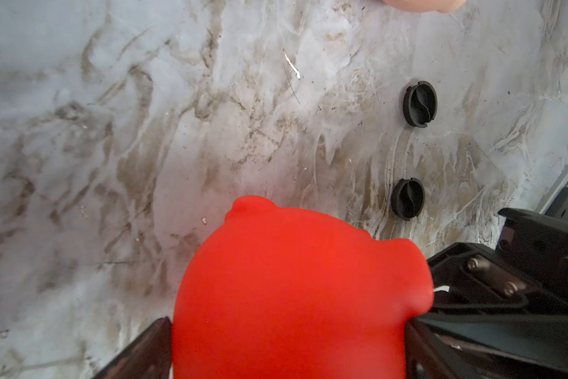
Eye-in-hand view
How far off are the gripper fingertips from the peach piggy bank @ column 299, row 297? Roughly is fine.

Approximately 3 centimetres

